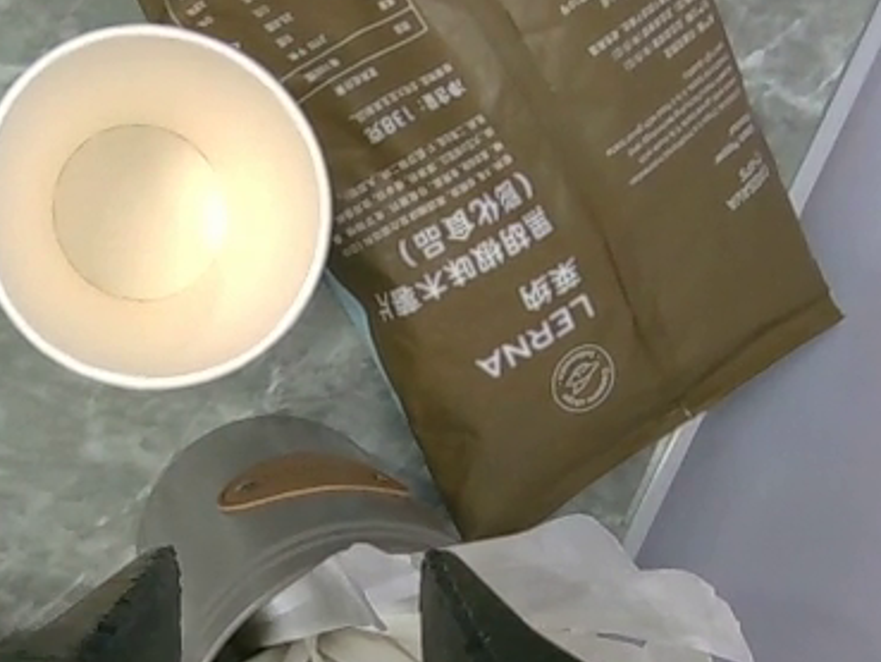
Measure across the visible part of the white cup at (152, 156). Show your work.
True size ~ 8.8 cm
Edges: (152, 27), (152, 388)
Size in pixels = 388 - 27 = 361 px
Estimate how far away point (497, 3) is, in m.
0.32
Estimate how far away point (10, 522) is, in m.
0.35
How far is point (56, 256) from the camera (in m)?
0.31
